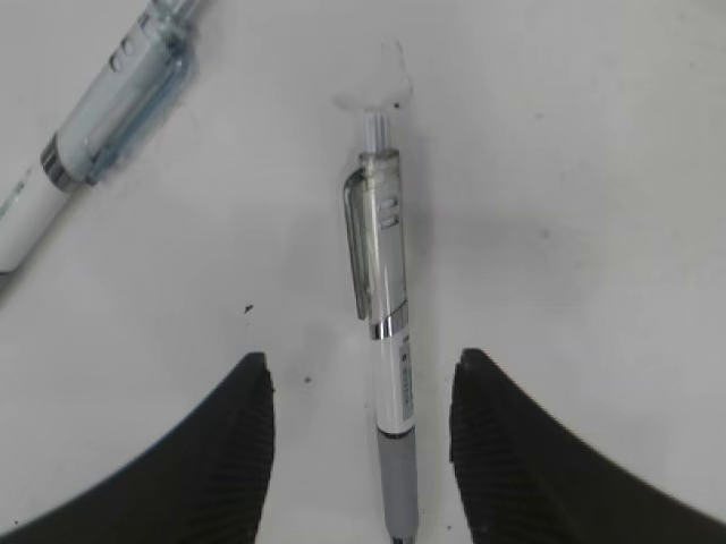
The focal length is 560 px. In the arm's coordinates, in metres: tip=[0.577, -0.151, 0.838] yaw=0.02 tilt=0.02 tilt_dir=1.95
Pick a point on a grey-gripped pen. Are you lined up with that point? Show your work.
Grey-gripped pen: pixel (388, 374)
Spot straight below the gripper: (358, 288)
Error right in the image ≈ 0.008 m
Error up in the image ≈ -0.027 m
Image right, in the arm's axes = (cos(yaw), sin(yaw)) = (cos(0.02), sin(0.02)) = (1.000, 0.020)
Image up, in the arm's axes = (-sin(yaw), cos(yaw)) = (-0.020, 1.000)
Move = error right × image right + error up × image up = 0.008 × (1.000, 0.020) + (-0.027) × (-0.020, 1.000) = (0.009, -0.027) m
New position = tip + move = (0.577, -0.151) + (0.009, -0.027) = (0.586, -0.178) m
Length of the move = √(0.009² + (-0.027)²) = 0.028 m
Lined up (within 0.02 m)? 0.028 ≥ 0.02, so no
